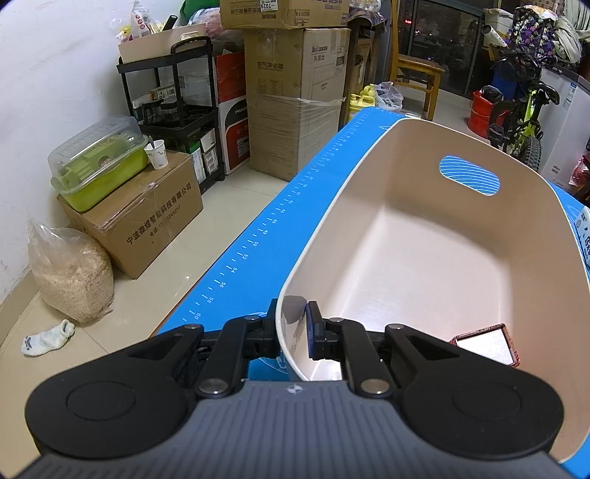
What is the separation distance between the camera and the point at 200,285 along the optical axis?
25.0 cm

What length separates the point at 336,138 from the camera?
466 mm

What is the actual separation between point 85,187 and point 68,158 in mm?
123

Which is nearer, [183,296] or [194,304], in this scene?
[194,304]

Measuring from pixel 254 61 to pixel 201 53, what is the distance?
0.640ft

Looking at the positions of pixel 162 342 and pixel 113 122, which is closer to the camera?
pixel 162 342

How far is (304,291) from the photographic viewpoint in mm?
138

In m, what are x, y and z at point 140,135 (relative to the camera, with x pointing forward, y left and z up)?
(0.732, 0.501, 0.337)

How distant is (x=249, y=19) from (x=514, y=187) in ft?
2.678

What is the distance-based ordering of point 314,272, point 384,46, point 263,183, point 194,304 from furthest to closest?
point 384,46, point 263,183, point 194,304, point 314,272

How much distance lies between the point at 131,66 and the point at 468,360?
1.047m

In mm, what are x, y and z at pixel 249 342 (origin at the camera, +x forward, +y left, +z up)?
(90, 16, -35)

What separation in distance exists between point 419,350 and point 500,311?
243 mm

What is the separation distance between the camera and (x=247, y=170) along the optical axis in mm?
1156

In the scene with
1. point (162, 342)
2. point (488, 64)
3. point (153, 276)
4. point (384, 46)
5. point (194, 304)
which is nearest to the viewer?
point (162, 342)

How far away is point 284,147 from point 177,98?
17.35 inches

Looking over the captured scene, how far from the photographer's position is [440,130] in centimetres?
25.5

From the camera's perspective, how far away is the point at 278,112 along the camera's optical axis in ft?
3.006

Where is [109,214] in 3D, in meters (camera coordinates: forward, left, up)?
(0.630, 0.516, 0.071)

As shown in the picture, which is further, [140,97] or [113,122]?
[140,97]

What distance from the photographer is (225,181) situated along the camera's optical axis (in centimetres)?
110.2

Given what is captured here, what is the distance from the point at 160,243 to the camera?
81.5 centimetres

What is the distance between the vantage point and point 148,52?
1.992 ft
